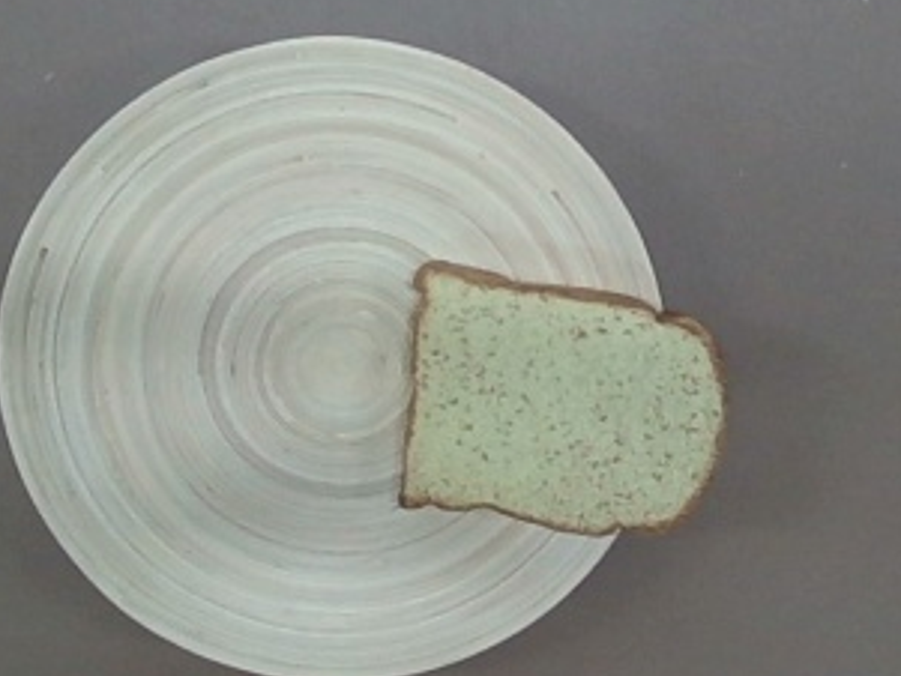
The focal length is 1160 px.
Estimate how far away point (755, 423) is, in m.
0.571
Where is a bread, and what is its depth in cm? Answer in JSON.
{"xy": [570, 408], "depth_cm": 51.7}
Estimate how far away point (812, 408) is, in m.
0.569
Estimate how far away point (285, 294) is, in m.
0.538
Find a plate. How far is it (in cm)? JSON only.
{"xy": [211, 276], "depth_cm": 53.1}
